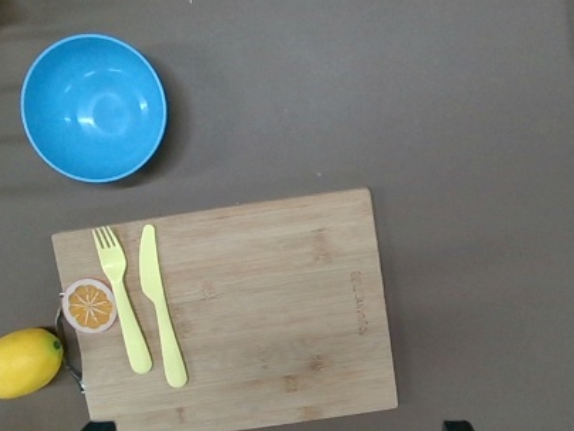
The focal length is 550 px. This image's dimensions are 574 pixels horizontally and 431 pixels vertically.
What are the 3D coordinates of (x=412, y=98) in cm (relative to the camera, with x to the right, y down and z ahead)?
(12.7, -11.8, 55.3)

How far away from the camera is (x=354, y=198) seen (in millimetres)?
554

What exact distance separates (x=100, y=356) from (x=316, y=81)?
363mm

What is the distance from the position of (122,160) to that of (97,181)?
0.120 ft

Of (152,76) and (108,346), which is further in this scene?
(108,346)

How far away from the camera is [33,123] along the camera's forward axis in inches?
20.75

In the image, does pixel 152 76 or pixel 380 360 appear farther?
pixel 380 360

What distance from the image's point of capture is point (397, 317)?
1.896 ft

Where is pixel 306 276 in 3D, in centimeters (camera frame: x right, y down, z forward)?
(2.0, 6.3, 56.5)

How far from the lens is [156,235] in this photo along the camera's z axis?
56.6cm

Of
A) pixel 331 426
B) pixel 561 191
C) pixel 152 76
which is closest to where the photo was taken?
pixel 152 76

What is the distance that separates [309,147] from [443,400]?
309mm

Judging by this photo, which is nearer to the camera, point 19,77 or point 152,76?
point 152,76

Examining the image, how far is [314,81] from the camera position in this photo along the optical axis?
55.6 centimetres

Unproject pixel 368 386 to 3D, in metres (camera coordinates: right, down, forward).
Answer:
(0.087, 0.180, 0.575)

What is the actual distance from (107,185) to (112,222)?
1.52 inches

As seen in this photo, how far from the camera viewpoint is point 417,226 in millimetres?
566

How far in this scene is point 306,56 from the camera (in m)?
0.554

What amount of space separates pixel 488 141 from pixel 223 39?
0.939 ft

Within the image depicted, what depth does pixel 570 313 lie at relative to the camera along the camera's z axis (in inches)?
22.37

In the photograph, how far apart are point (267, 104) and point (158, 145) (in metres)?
0.116

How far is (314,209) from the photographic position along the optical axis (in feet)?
1.826

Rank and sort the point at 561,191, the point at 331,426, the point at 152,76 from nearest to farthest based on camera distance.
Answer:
the point at 152,76
the point at 561,191
the point at 331,426
